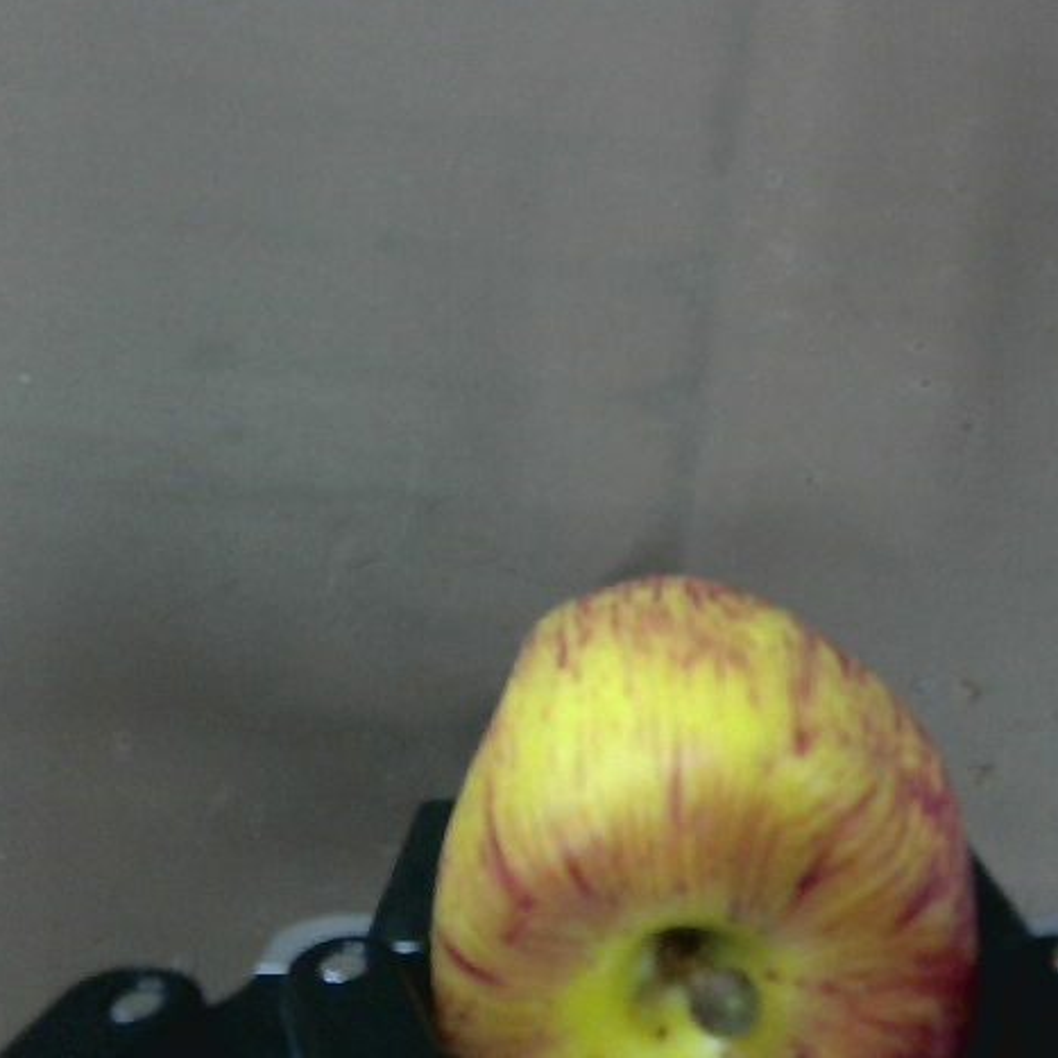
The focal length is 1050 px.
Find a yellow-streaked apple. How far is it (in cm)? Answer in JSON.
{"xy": [707, 855], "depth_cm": 10.7}
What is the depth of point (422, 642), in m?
0.17
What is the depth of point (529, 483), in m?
0.17
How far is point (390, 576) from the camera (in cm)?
17.0
